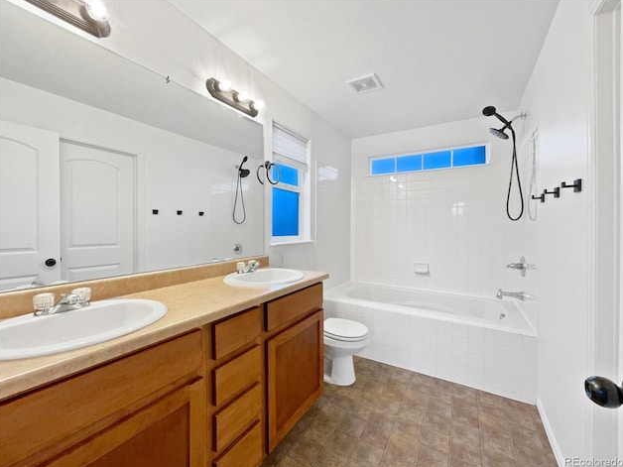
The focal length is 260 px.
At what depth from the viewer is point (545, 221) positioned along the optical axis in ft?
5.54

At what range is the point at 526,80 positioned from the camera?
216 cm

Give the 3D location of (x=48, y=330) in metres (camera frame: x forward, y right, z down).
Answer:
(0.89, -0.91, 0.34)

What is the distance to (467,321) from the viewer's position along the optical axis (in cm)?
213

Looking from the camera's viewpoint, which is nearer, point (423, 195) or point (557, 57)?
point (557, 57)

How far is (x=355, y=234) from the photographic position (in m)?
3.63

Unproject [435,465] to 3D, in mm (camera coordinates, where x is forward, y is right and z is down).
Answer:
(1382, 657, 1233)

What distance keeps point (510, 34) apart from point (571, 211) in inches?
49.3

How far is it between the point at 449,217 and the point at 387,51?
6.48 feet

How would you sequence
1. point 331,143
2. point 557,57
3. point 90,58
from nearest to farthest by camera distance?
point 90,58 → point 557,57 → point 331,143

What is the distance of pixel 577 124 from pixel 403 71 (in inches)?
50.9

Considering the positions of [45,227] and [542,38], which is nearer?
[45,227]

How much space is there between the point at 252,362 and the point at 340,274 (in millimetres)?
2284

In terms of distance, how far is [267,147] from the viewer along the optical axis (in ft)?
6.99

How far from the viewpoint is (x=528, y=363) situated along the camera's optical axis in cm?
189

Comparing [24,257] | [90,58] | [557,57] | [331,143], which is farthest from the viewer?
[331,143]

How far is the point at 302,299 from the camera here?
1.55 m

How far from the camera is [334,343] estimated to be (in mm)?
2010

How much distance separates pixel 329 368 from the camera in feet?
7.27

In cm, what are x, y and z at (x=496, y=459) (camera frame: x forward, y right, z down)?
(142, 101, 123)

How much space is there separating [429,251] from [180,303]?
2863 mm

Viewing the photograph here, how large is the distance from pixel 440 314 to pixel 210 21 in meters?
2.78

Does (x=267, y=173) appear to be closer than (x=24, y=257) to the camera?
No
